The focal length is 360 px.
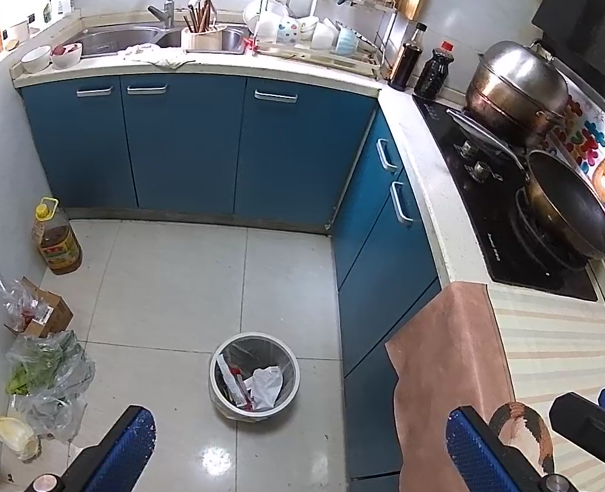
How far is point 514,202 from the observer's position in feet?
2.543

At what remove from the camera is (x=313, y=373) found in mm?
1163

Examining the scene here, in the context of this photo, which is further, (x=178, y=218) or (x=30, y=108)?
(x=178, y=218)

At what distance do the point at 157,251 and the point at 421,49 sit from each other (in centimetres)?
121.6

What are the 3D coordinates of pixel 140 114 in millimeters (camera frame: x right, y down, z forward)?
(-526, -456, 1034)

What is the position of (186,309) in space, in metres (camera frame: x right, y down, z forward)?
(-0.422, 0.221, 1.224)

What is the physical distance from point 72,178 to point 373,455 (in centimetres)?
144.4

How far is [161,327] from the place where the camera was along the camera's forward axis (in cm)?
115.7

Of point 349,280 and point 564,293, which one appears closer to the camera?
point 564,293

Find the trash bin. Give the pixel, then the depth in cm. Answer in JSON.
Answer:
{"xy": [254, 376], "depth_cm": 98.2}

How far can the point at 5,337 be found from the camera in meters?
0.840

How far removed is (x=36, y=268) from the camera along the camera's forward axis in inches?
43.83

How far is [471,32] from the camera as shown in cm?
90.5

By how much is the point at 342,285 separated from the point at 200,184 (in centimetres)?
65.4

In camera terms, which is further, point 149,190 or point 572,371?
point 149,190

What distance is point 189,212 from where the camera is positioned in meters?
1.416

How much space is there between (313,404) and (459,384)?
712mm

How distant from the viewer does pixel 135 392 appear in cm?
99.1
